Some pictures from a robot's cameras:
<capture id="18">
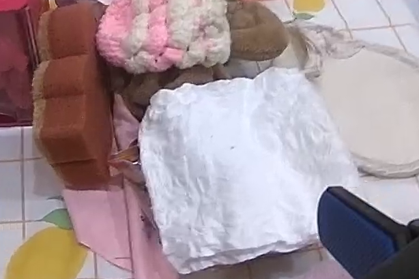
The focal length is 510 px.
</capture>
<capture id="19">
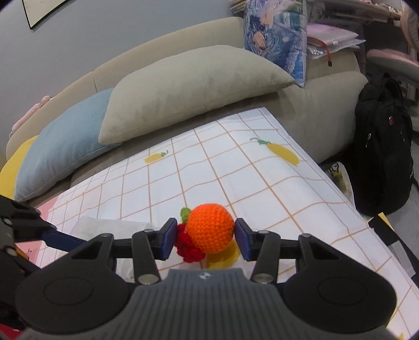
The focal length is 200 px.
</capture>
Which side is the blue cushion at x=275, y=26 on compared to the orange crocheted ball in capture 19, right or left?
right
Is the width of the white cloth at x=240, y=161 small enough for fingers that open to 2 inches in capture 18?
No.
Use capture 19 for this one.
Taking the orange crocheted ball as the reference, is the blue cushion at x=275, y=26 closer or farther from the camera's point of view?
farther
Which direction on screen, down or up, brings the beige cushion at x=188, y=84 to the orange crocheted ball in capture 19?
down
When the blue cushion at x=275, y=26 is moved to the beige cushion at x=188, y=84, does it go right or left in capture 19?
left
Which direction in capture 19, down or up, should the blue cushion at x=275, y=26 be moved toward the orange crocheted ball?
down
